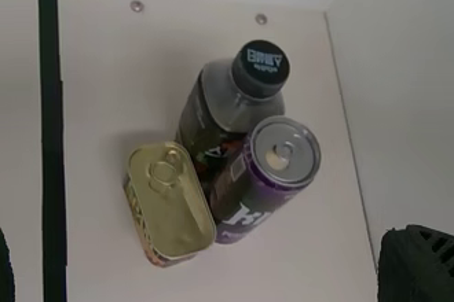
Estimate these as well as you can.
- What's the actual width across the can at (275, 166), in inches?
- I'd estimate 2.0 in.
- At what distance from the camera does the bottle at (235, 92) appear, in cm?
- The bottle at (235, 92) sits about 40.1 cm away.
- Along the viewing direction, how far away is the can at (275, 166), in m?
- About 0.380 m.
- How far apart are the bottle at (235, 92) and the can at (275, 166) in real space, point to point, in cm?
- Estimated: 6.7 cm.
